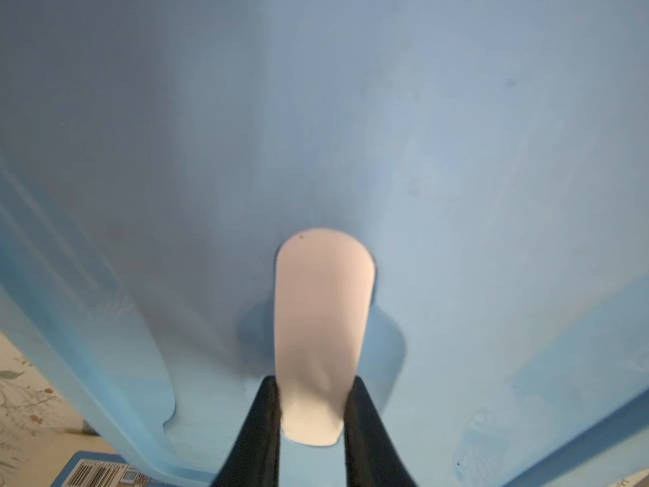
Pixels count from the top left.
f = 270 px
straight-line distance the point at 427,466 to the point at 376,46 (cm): 15.3
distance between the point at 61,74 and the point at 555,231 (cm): 10.2
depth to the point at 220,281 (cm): 8.1
